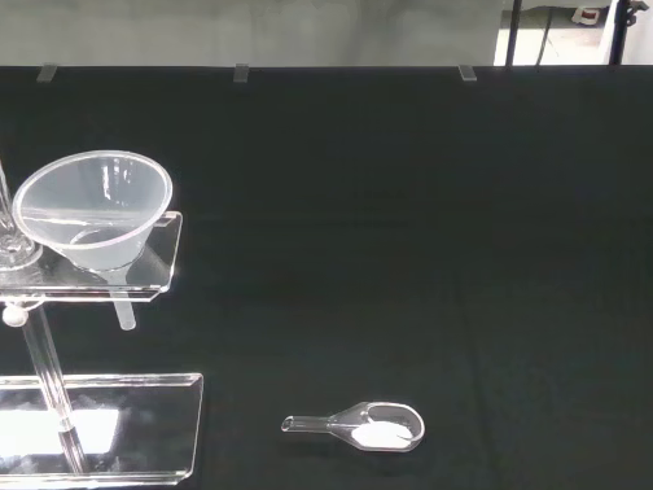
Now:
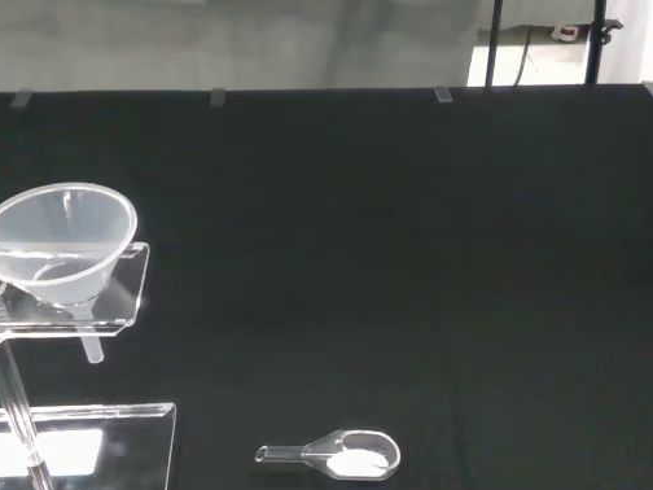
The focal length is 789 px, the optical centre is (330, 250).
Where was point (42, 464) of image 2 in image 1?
[72, 430]
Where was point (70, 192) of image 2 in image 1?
[107, 159]
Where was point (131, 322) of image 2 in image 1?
[165, 288]
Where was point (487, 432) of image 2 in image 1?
[511, 406]
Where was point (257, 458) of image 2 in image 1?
[283, 427]
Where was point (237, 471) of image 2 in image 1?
[264, 440]
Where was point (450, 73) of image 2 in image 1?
[475, 51]
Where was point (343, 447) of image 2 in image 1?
[369, 419]
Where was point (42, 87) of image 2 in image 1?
[65, 63]
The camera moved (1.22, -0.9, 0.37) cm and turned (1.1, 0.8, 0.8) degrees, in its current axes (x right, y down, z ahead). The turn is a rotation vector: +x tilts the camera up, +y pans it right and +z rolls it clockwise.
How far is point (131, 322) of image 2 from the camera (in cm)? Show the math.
Same point in image 1: (165, 288)
Lens distortion: small
Corrected for the turn = (165, 288) rotated by (-1.1, -0.8, -0.8) degrees = (154, 306)
Disparity in x = 154 - 131 = 23 px
Pixels from centre = 154 - 330 = -176 px
Depth = (focal length * move right - pixels from centre * move ahead) / disparity = (789 * 1.22 - (-176) * 0.37) / 23 = (962.58 - (-65.12)) / 23 = 1027.7 / 23 = 44.7 cm
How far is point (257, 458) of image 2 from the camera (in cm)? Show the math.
Same point in image 1: (283, 427)
Lens distortion: small
Corrected for the turn = (283, 427) rotated by (-1.1, -0.8, -0.8) degrees = (274, 444)
Disparity in x = 274 - 257 = 17 px
Pixels from centre = 274 - 330 = -56 px
Depth = (focal length * move right - pixels from centre * move ahead) / disparity = (789 * 1.22 - (-56) * 0.37) / 17 = (962.58 - (-20.72)) / 17 = 983.3 / 17 = 57.8 cm
